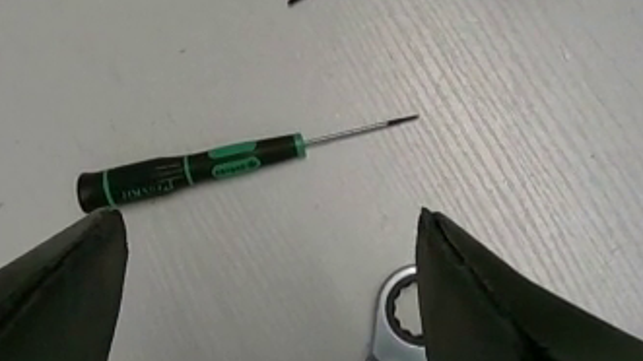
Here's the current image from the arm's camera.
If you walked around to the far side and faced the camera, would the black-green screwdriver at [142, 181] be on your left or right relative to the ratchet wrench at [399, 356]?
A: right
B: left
A
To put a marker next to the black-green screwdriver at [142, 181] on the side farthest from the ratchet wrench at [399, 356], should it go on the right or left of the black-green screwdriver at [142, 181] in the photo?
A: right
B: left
B
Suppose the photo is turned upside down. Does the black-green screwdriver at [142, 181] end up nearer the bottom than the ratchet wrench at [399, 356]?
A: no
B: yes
B
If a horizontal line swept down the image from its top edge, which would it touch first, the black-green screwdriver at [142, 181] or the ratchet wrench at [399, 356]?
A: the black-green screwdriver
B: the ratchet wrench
A
